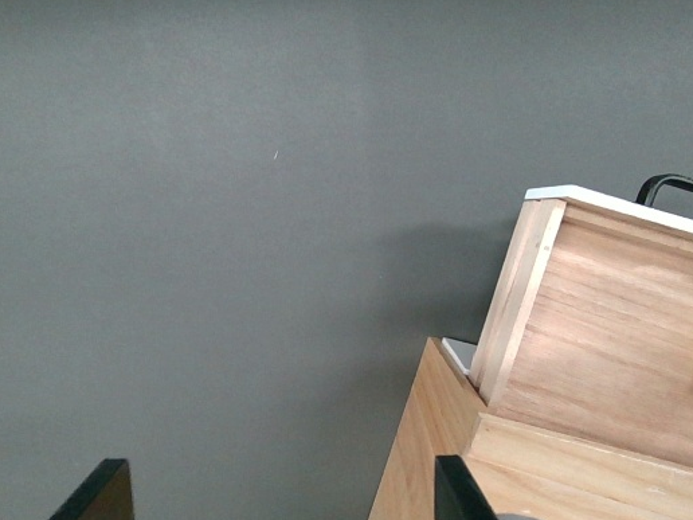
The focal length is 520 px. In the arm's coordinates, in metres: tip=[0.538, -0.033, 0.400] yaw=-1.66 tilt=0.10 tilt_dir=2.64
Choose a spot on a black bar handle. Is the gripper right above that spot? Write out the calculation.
Black bar handle: at (682, 182)
Going straight down, the gripper lands at: (323, 284)
Error right in the picture ~ 0.287 m
Error up in the picture ~ 0.099 m
Picture right, in the arm's axes = (cos(yaw), sin(yaw)) = (cos(-1.66), sin(-1.66)) = (-0.089, -0.996)
Picture up, in the arm's axes = (-sin(yaw), cos(yaw)) = (0.996, -0.089)
Move = error right * picture right + error up * picture up = 0.287 * (-0.089, -0.996) + 0.099 * (0.996, -0.089) = (0.073, -0.295) m
New position = tip + move = (0.538, -0.033) + (0.073, -0.295) = (0.611, -0.328) m
Length of the move = sqrt(0.073**2 + (-0.295)**2) = 0.304 m
Lined up (within 0.02 m)? 0.304 >= 0.02, so no
